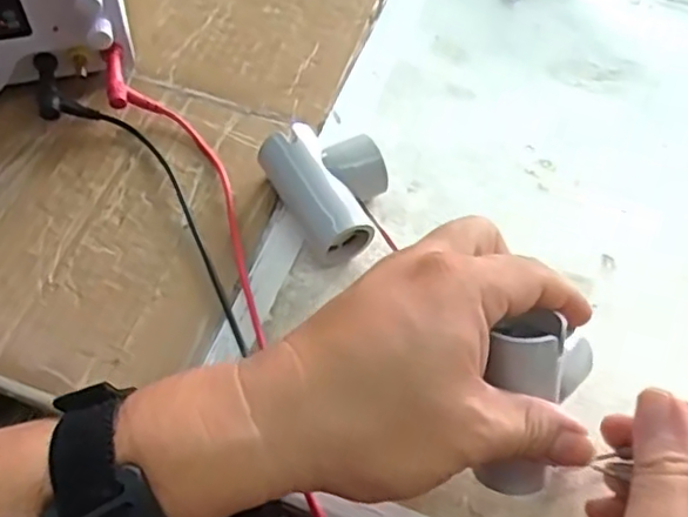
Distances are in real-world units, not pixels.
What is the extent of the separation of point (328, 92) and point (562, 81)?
152mm

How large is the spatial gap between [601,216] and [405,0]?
0.20m

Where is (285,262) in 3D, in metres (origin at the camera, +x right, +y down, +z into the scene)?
(-0.031, 0.002, 0.390)

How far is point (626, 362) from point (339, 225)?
0.16 m

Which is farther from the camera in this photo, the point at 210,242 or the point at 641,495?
the point at 210,242

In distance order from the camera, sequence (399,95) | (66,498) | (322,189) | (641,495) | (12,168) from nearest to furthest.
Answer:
1. (66,498)
2. (641,495)
3. (322,189)
4. (12,168)
5. (399,95)

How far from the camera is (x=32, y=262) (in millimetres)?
380

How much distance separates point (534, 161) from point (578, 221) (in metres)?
0.05

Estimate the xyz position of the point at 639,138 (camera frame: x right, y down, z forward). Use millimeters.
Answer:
(180, -73, 445)

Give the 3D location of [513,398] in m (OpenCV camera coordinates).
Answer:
(0.063, 0.052, 0.271)

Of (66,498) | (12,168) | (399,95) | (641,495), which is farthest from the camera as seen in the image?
(399,95)

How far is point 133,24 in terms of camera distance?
1.559 ft

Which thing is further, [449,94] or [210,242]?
[449,94]

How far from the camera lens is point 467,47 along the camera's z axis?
0.48 metres

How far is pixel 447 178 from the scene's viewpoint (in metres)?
0.43

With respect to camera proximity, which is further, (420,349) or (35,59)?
(35,59)

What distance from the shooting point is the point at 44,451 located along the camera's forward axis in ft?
0.79

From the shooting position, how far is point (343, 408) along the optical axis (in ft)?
0.78

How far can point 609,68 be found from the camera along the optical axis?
1.569 ft

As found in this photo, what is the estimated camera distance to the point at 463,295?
25.5cm

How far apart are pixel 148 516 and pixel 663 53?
0.43 m

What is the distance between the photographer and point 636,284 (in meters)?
0.39

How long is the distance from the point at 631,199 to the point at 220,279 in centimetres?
23.9
